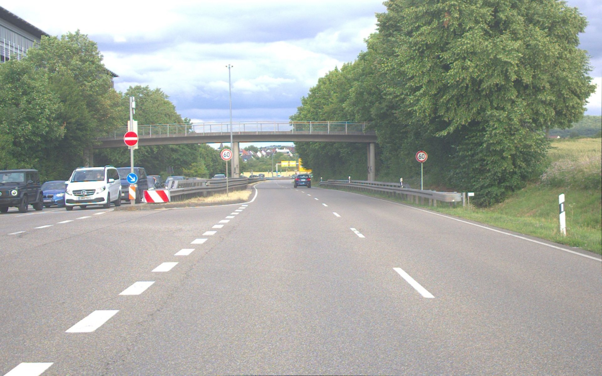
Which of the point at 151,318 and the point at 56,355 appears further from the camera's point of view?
the point at 151,318

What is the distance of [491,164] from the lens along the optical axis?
48584 mm

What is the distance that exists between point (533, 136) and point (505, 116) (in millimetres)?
1527

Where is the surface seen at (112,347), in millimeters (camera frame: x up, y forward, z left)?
(-1412, 9330, 1624)

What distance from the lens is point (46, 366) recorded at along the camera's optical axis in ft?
27.4

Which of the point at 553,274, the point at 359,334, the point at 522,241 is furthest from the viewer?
the point at 522,241

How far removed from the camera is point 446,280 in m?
15.2

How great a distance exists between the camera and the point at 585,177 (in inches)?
1562

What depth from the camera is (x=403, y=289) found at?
1394 centimetres

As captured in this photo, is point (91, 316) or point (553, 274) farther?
point (553, 274)

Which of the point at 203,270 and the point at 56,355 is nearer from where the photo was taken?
the point at 56,355

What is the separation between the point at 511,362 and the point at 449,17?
133 ft

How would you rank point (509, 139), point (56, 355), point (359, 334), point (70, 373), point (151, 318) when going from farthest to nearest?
point (509, 139) → point (151, 318) → point (359, 334) → point (56, 355) → point (70, 373)

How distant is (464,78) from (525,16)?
4.86 m

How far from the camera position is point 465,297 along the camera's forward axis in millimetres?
13109

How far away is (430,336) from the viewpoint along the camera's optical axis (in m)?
10.00

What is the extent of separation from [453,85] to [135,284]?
115 feet

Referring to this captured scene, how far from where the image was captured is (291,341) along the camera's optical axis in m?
9.56

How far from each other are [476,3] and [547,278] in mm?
33566

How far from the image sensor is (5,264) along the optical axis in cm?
1778

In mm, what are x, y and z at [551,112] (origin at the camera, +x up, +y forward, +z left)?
(3096, 46481, -10938)

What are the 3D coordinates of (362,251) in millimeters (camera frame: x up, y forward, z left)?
(-1278, 20432, -1214)

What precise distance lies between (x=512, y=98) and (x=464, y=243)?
2498cm
